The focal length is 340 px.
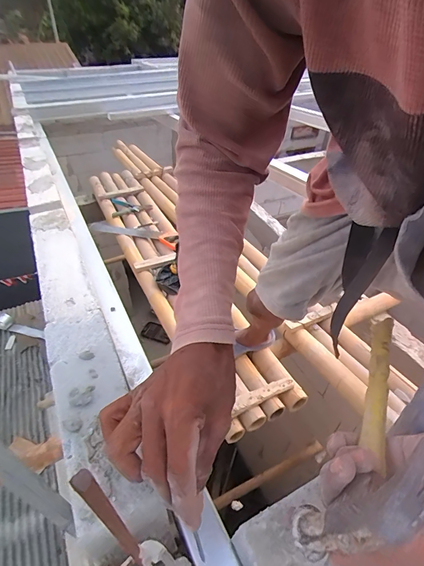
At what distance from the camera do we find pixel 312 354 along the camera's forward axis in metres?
1.20

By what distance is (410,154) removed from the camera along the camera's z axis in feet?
0.65

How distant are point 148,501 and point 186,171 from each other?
12.56 inches

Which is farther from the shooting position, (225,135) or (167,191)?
(167,191)

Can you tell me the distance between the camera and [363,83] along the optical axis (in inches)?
8.38

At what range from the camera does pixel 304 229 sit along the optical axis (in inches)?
19.34

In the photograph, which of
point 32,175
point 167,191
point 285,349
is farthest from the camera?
point 167,191

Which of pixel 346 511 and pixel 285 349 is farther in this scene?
pixel 285 349

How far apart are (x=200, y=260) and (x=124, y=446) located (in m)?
0.18

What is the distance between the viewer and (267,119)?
34.4 cm

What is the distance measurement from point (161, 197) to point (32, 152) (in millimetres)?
946

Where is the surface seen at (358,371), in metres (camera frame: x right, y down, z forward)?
(0.502, 0.305, 1.160)

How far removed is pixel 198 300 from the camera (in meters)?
0.33

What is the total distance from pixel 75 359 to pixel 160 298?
1051mm

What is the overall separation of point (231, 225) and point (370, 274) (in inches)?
5.74

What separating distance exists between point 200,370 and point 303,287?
11.01 inches

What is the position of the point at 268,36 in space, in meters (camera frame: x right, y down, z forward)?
(0.041, -0.180, 0.247)

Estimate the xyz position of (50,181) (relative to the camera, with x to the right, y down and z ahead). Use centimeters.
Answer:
(-42.9, -26.8, 89.3)

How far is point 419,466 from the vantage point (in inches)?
8.15

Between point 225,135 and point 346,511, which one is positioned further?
point 225,135

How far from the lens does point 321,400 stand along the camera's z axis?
194.0 centimetres

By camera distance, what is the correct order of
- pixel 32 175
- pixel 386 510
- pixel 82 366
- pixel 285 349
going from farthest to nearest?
pixel 285 349 → pixel 32 175 → pixel 82 366 → pixel 386 510

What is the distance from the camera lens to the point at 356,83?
0.21 m
